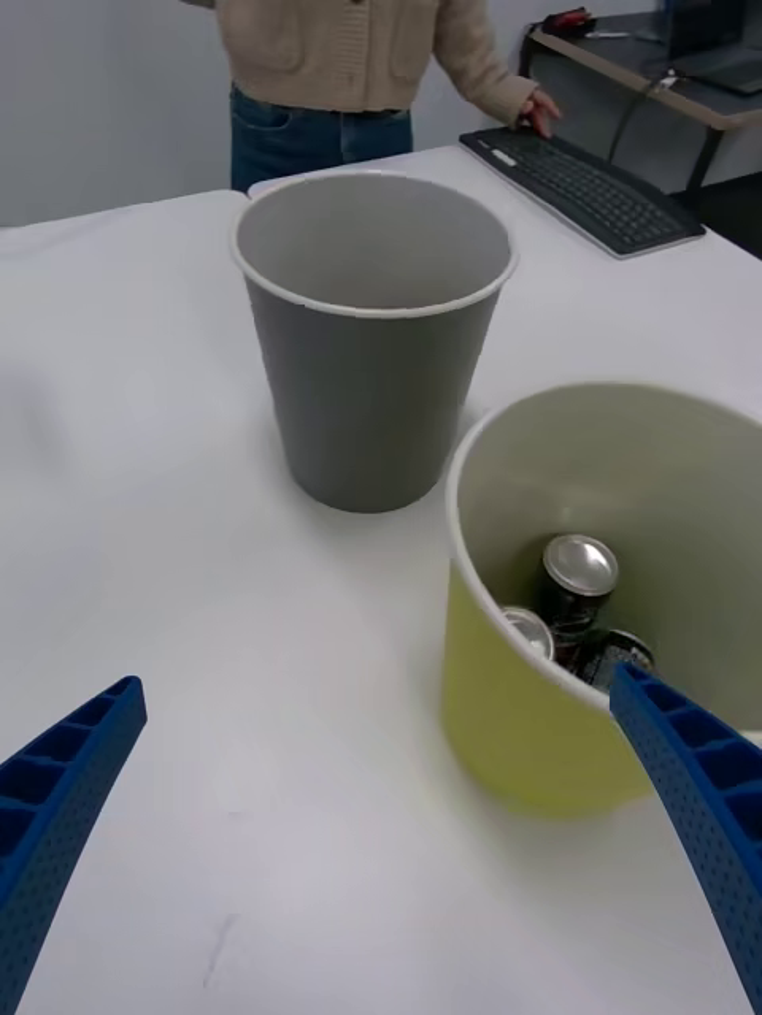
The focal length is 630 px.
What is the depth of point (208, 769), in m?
0.419
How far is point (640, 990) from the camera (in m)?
0.358
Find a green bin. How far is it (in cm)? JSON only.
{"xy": [523, 712], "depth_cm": 28.4}
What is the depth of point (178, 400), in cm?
64.8
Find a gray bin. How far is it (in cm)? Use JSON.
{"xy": [375, 395], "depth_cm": 44.5}
